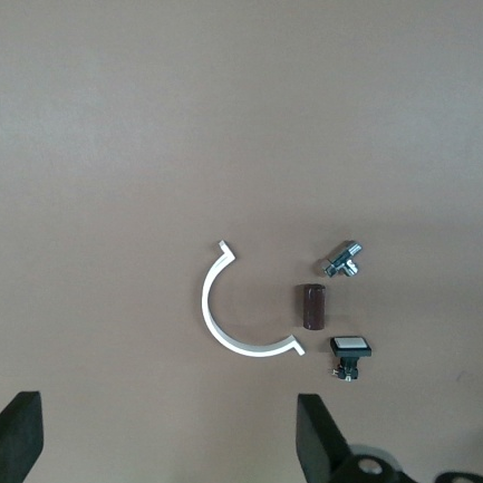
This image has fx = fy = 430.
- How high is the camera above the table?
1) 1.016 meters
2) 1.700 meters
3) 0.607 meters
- 3)
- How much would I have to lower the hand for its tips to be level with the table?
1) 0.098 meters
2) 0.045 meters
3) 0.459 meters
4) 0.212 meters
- 3)
